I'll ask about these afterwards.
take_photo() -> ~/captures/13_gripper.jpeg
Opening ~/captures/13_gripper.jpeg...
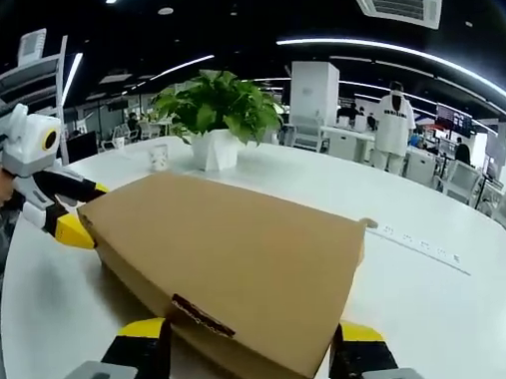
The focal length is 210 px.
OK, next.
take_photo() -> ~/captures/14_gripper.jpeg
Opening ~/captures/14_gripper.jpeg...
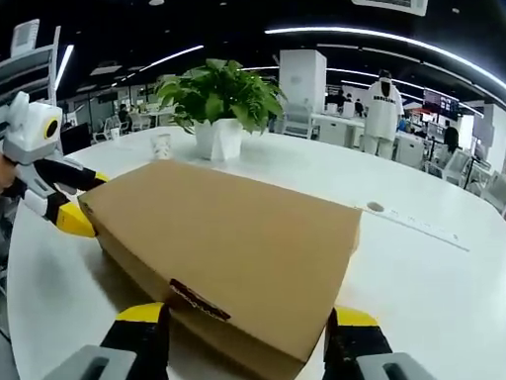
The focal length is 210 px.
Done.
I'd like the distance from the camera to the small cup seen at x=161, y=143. Approximately 60.9 cm.
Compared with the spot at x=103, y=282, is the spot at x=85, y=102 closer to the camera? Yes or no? no
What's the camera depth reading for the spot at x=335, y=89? It's 581.6 cm away.
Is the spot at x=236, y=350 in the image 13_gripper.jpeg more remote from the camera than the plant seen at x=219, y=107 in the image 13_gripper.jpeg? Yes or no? no
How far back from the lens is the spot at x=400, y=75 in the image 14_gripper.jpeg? I'd estimate 436.6 cm.
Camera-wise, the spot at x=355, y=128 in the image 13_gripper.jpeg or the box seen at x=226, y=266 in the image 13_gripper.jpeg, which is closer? Going with the box seen at x=226, y=266 in the image 13_gripper.jpeg.
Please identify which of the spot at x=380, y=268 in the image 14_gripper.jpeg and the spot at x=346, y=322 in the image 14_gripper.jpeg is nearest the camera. The spot at x=346, y=322 in the image 14_gripper.jpeg.
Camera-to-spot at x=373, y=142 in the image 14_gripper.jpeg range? The depth is 233.2 cm.
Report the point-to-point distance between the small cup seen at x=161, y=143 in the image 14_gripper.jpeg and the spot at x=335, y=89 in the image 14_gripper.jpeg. About 674.9 cm.
